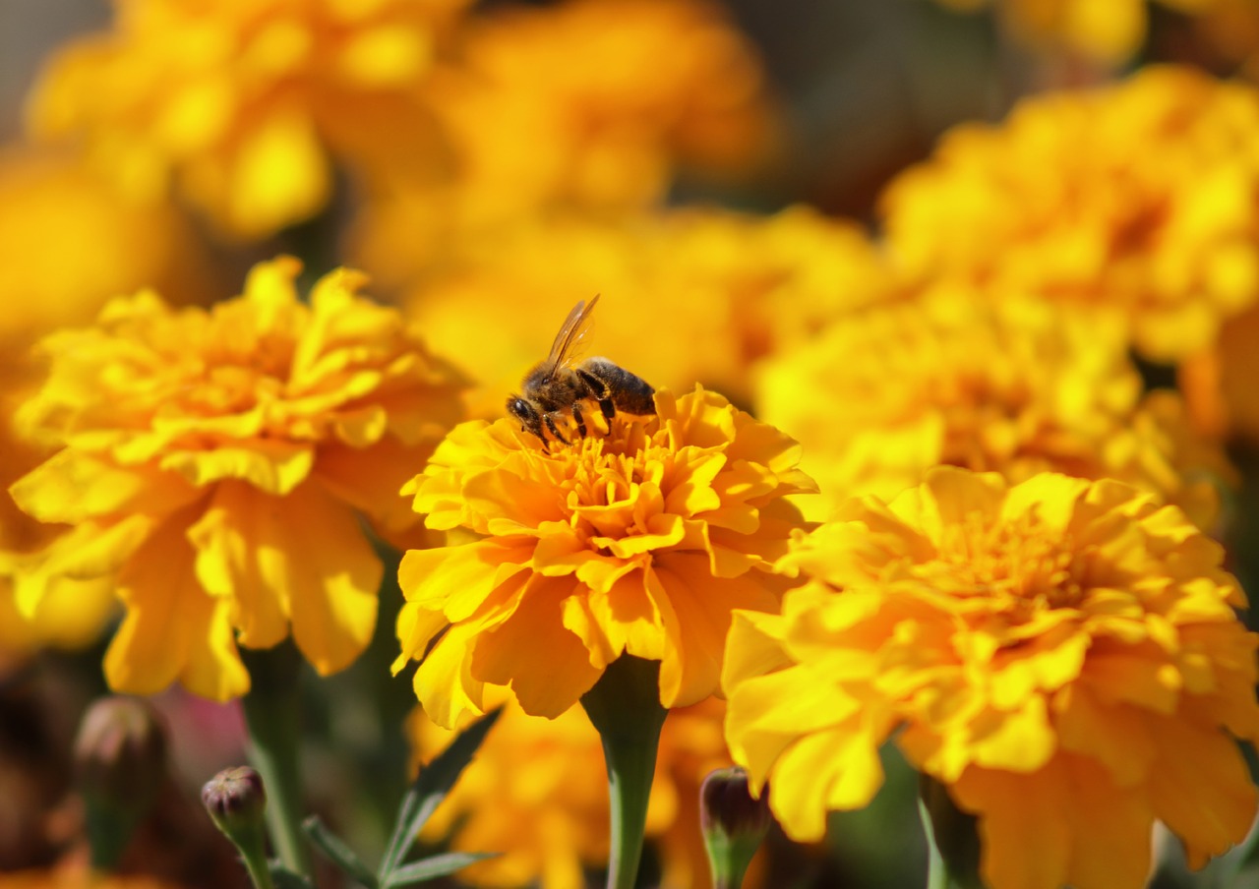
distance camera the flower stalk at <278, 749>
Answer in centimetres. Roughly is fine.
23 centimeters
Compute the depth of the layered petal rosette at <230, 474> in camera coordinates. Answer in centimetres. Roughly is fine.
21 centimeters
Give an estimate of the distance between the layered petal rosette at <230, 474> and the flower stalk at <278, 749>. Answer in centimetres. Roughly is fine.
3 centimeters
